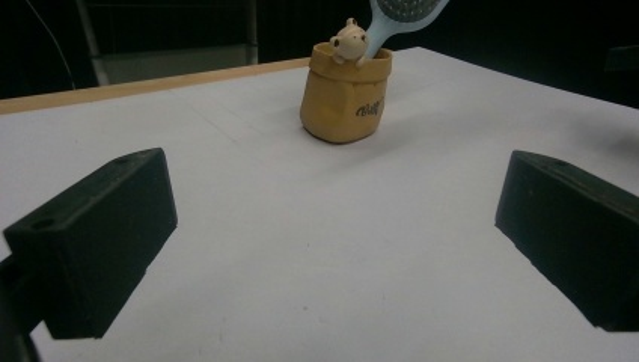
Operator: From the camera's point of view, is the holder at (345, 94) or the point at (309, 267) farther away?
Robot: the holder at (345, 94)
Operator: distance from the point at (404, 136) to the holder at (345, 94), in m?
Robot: about 0.092 m
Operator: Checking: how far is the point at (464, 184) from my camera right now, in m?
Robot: about 0.276 m
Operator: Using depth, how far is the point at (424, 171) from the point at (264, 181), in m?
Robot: about 0.139 m
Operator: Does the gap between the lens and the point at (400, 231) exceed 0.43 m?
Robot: no
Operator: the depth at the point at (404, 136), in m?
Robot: about 0.341 m
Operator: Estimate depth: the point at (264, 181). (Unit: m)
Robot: about 0.251 m
